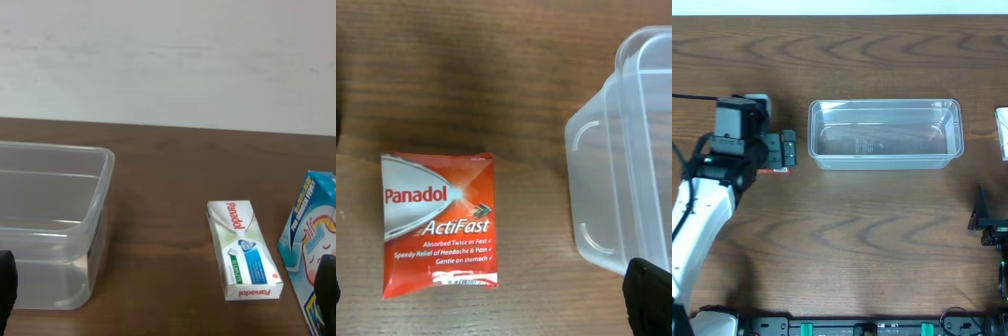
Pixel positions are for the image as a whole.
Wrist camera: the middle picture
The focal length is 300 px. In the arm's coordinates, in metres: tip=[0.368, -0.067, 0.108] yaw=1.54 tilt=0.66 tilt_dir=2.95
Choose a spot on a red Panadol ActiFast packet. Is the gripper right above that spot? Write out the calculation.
Red Panadol ActiFast packet: at (441, 222)
Spot straight below the gripper: (453, 253)
Error right in the picture ≈ -0.008 m
Error up in the picture ≈ 0.018 m
Picture right, in the arm's axes = (cos(yaw), sin(yaw)) = (cos(1.54), sin(1.54)) = (0.031, 1.000)
Picture up, in the arm's axes = (-sin(yaw), cos(yaw)) = (-1.000, 0.031)
Move = error right · picture right + error up · picture up = -0.008 · (0.031, 1.000) + 0.018 · (-1.000, 0.031) = (-0.018, -0.007) m
Target = tip + move = (0.368, -0.067) + (-0.018, -0.007) = (0.350, -0.074) m
Distance to move = √((-0.018)² + (-0.007)²) = 0.019 m
Lined up (within 0.02 m)? 0.019 < 0.02, so yes
